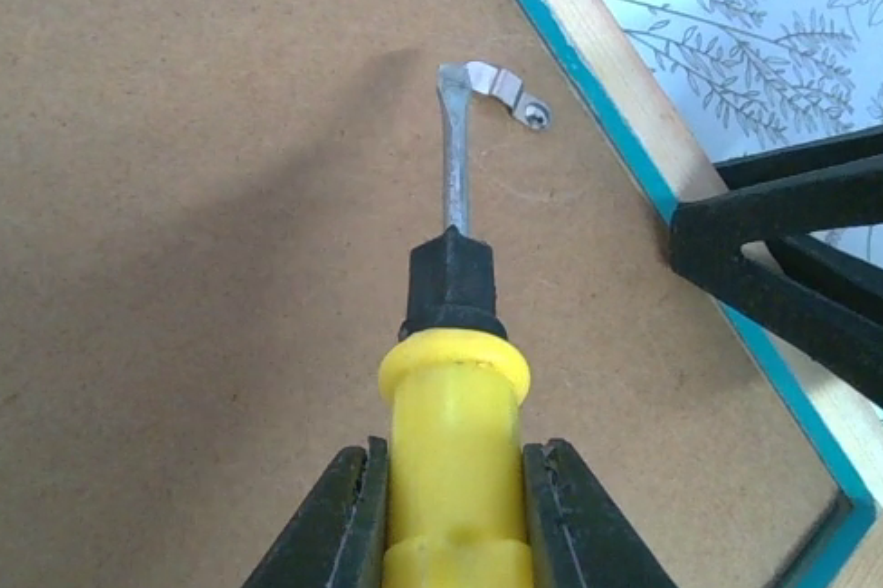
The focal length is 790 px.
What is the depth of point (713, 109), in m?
0.211
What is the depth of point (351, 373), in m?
0.147
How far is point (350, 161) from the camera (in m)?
0.158
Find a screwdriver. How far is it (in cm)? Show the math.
Location: (455, 377)
Opposite edges: (389, 352), (518, 351)
Span in the image = √((518 − 389)² + (352 − 351)²) = 129 px
Physical span ≈ 1.6 cm
Distance from the camera = focal length × physical span ÷ span in the image = 790 × 1.6 ÷ 129 = 9.8 cm
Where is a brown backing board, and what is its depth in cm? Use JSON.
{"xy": [82, 2], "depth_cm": 14.4}
